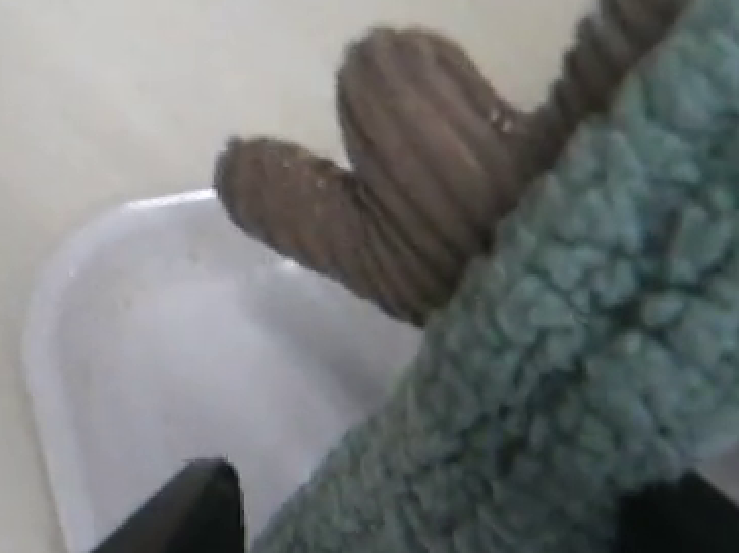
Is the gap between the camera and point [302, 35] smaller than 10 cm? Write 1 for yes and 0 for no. 0
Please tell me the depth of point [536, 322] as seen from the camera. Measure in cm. About 10.1 cm.
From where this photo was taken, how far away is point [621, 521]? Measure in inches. Close to 4.3 in.
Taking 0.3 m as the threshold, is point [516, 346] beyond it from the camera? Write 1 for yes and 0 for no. 0
